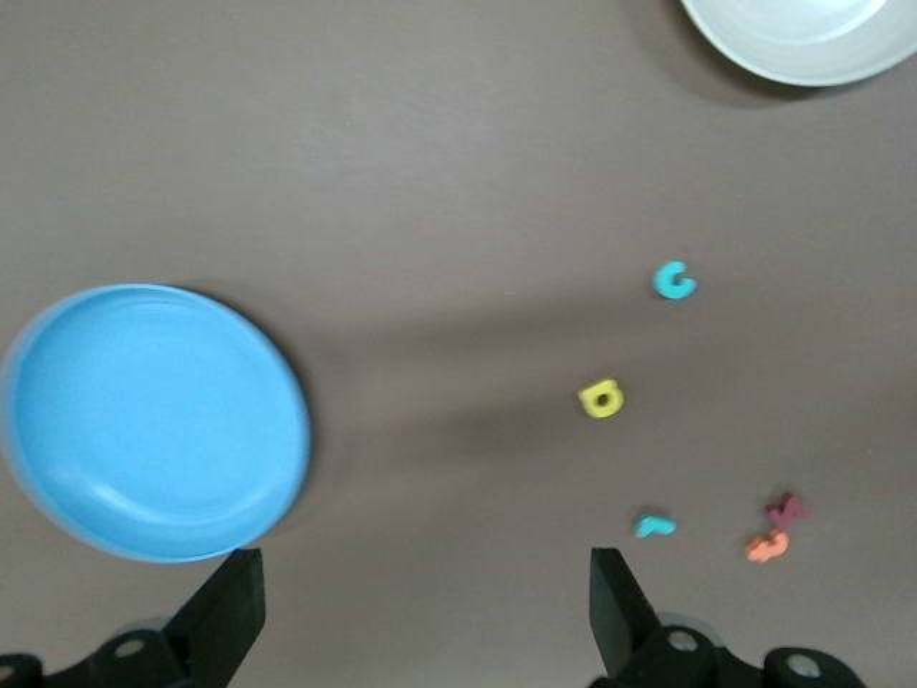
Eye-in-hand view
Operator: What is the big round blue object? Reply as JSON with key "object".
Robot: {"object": "plate"}
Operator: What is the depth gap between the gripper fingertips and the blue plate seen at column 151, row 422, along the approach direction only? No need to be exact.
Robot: 9 inches forward.
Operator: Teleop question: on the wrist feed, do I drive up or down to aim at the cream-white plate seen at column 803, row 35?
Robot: The answer is up.
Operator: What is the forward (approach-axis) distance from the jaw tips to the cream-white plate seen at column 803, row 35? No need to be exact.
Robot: 8 inches or so.
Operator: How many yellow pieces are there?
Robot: There is one yellow piece.
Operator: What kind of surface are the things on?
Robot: They are on a plain, smooth grey-brown surface.
